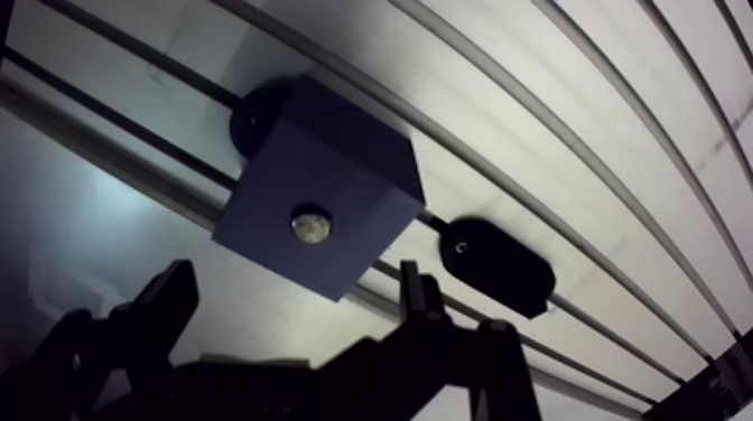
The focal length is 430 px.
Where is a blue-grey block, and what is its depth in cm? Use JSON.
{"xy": [333, 161], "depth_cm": 17.8}
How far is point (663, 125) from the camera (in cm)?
23.9
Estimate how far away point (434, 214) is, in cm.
27.7
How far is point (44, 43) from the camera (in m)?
0.197
